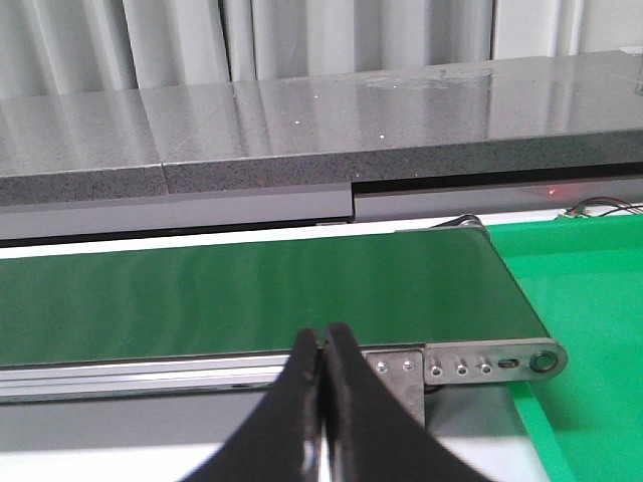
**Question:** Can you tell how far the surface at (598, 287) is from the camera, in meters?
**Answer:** Relative to the camera, the surface at (598, 287) sits at a depth of 0.45 m.

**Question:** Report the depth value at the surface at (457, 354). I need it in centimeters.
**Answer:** The camera sees the surface at (457, 354) at a depth of 29 cm.

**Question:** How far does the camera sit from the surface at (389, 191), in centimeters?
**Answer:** The camera is separated from the surface at (389, 191) by 61 cm.

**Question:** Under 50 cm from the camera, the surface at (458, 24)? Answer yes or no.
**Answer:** No.

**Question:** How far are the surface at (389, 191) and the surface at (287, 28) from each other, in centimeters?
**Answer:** As the crow flies, the surface at (389, 191) to the surface at (287, 28) is 71 cm.

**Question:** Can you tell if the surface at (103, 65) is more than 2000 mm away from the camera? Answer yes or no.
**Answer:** No.

